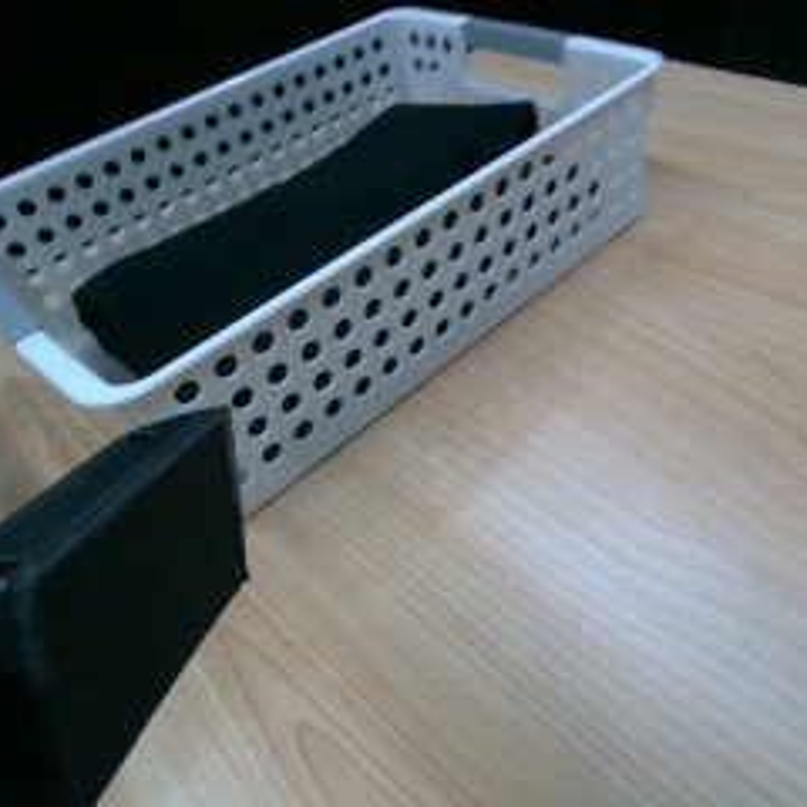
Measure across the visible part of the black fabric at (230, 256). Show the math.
Real span ≈ 23.1 cm
Edges: (97, 339), (475, 105)
Span in the image = √((475 − 97)² + (339 − 105)²) = 445 px
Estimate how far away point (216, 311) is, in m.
0.33
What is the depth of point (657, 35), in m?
1.41
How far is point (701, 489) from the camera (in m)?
0.27
